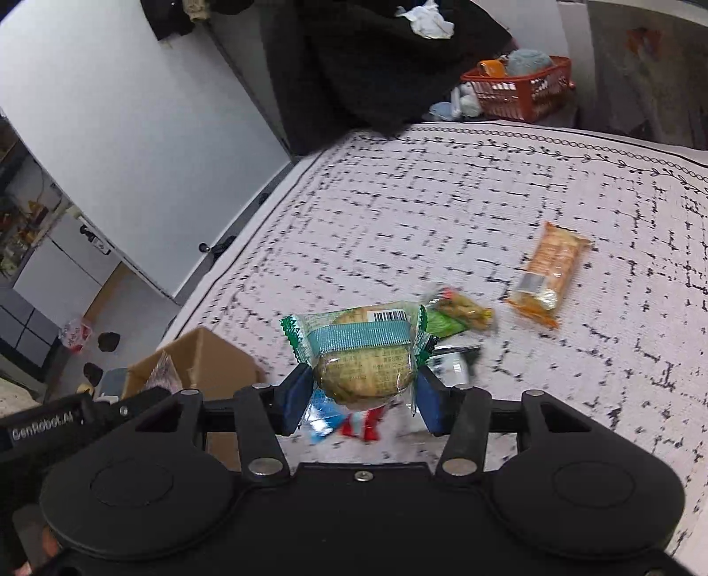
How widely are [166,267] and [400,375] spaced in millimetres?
1433

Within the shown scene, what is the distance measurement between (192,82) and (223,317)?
49.72 inches

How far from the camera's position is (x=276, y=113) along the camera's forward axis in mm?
1350

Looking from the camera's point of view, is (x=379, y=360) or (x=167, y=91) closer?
(x=379, y=360)

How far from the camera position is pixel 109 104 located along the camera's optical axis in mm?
836

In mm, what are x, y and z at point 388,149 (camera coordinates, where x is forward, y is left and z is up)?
(480, -39, 222)

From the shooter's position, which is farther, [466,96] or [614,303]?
[466,96]

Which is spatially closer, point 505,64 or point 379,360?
point 379,360

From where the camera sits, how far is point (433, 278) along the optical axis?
31.6 centimetres

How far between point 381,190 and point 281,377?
26.9 centimetres

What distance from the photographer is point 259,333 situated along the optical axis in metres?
0.382

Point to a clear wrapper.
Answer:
[362, 359]

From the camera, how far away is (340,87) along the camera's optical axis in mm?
453

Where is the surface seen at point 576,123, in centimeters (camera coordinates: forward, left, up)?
(42.3, -36.3, 28.8)

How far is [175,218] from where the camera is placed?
4.023ft

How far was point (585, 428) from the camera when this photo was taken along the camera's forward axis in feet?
0.210

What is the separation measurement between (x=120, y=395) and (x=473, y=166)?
5.392 feet

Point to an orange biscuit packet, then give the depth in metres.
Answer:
(547, 275), 0.231 metres

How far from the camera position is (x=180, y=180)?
1195 mm

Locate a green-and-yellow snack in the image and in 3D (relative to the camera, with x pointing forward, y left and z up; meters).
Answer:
(455, 312), at (0.255, -0.073, -0.016)
